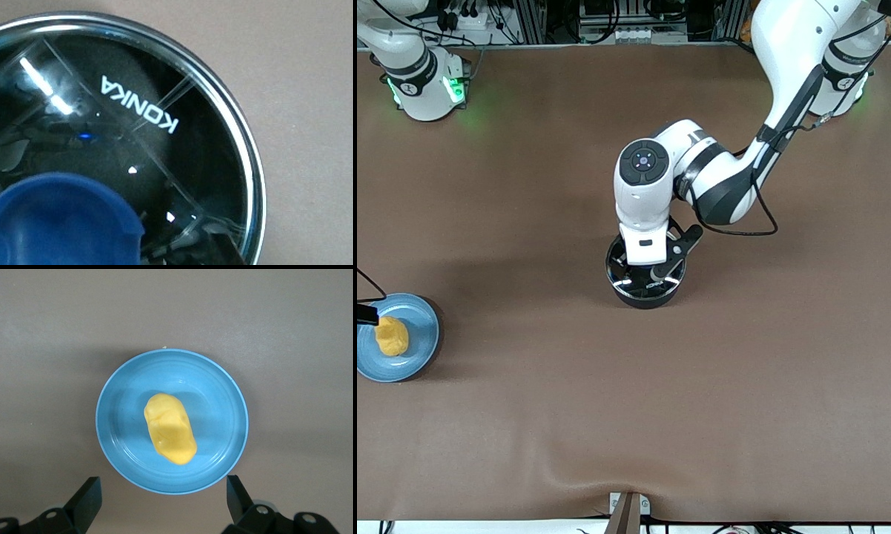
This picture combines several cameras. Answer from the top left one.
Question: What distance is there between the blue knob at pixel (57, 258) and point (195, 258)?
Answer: approx. 7.8 cm

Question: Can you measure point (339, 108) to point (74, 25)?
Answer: approx. 18.9 cm

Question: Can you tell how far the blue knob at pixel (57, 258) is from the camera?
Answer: approx. 14.9 cm

